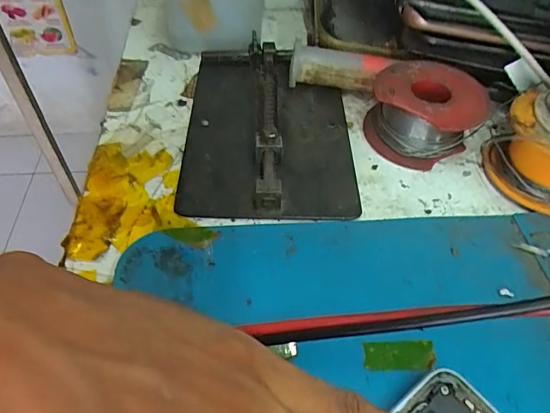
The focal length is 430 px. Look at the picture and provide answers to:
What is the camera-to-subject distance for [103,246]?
166 mm

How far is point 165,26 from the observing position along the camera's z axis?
0.900 ft

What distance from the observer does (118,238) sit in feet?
0.553

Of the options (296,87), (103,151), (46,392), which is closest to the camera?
(46,392)

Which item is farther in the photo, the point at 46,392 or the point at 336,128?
the point at 336,128

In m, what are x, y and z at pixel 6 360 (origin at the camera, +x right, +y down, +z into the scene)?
(-0.058, 0.033, 0.092)

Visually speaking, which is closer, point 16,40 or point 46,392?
point 46,392

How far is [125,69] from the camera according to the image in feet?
0.811

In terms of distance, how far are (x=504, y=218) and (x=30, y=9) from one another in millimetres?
1561

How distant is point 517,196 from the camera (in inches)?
7.53

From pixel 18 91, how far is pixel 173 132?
1044 millimetres

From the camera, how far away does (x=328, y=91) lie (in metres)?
0.227

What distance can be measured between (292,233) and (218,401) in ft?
0.269

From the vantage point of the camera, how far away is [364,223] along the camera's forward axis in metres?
0.179

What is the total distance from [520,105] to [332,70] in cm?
8.7

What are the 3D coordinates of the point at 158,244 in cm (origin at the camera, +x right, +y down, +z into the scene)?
(-4.5, 1.5, 16.6)

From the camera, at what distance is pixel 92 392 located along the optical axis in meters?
0.091

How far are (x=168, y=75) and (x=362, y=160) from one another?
0.124m

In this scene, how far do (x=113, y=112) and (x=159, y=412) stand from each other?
6.51 inches

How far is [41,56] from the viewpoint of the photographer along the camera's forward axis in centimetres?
140.6

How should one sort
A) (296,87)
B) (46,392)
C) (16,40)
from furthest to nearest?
1. (16,40)
2. (296,87)
3. (46,392)

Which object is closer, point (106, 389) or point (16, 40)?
point (106, 389)

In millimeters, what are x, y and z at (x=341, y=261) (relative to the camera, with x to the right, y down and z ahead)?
(26, 21, 169)
